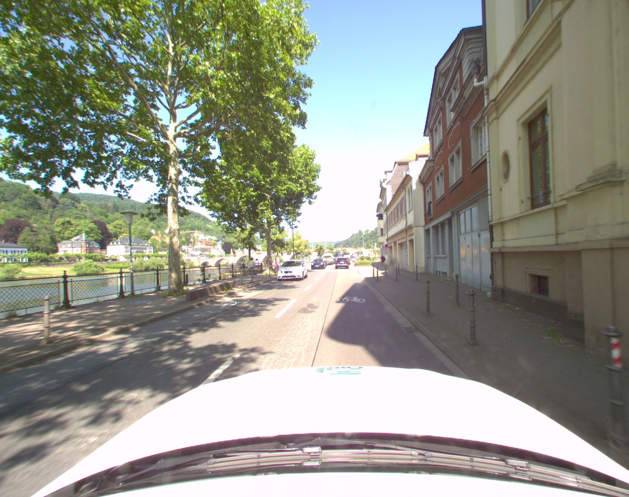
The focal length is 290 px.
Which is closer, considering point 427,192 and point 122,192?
point 122,192

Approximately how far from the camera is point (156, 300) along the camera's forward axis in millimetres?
11354

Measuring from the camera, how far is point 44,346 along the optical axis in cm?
563

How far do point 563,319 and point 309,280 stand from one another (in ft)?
49.9

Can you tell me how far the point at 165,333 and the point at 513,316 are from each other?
7.49 meters

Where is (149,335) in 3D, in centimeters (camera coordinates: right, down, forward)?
(-349, 184, 639)

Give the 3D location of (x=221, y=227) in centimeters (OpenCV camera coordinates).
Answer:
(-925, -206, 3007)

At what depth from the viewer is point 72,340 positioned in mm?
5917

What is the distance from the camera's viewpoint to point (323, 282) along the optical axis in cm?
1688

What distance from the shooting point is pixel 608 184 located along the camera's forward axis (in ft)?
11.3

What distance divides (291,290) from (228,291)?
9.54 feet

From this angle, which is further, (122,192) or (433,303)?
(122,192)

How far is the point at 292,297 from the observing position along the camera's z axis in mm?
10835

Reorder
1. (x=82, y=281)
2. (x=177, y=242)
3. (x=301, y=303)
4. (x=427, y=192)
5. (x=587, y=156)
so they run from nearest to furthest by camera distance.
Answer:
(x=587, y=156) < (x=301, y=303) < (x=82, y=281) < (x=177, y=242) < (x=427, y=192)

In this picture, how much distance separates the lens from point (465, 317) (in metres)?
6.15

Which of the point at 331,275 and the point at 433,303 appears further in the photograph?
the point at 331,275

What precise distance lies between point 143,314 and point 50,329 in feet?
6.45

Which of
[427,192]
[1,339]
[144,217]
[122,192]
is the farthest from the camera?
[427,192]

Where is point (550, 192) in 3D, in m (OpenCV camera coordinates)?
(4.81, -1.11, 5.51)

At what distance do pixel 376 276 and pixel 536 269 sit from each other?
13.4 m

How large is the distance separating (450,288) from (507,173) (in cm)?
506

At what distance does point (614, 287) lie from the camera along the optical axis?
328cm

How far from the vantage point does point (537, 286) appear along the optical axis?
6361 millimetres
